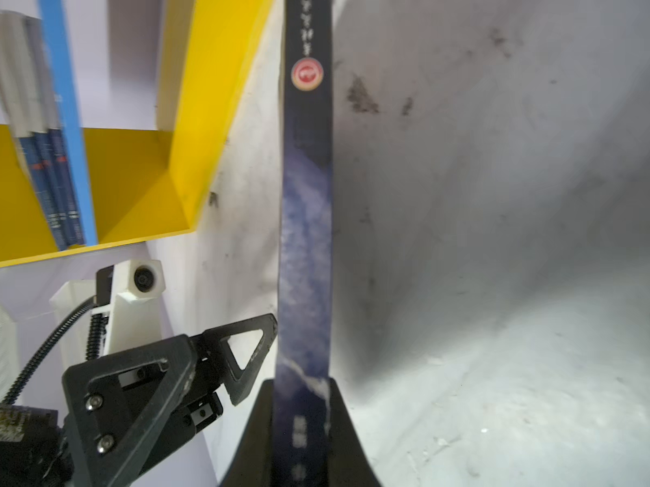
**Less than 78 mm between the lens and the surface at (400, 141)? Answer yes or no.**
No

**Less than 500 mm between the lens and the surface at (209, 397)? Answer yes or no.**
Yes

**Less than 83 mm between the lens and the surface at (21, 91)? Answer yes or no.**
No

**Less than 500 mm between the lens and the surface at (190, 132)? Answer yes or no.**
Yes

